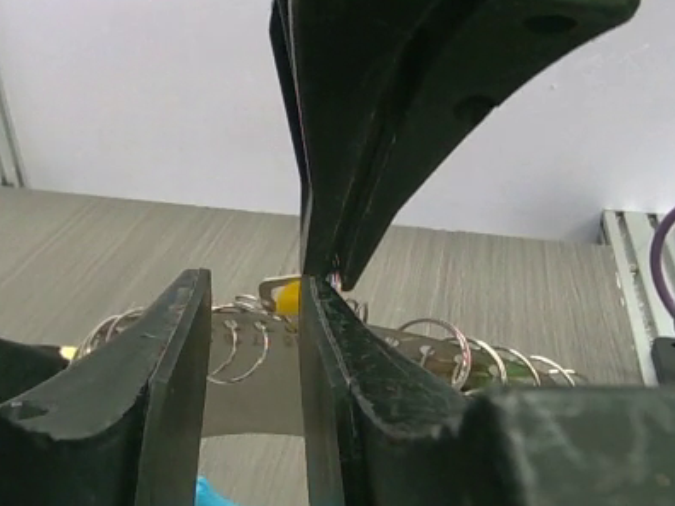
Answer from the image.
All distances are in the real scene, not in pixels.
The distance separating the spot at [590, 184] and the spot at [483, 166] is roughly 0.108 m.
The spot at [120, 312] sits 0.584 m from the camera.
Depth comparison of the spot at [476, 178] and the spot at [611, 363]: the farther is the spot at [476, 178].
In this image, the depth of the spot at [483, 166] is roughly 0.724 m.
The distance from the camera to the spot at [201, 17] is 0.692 m.
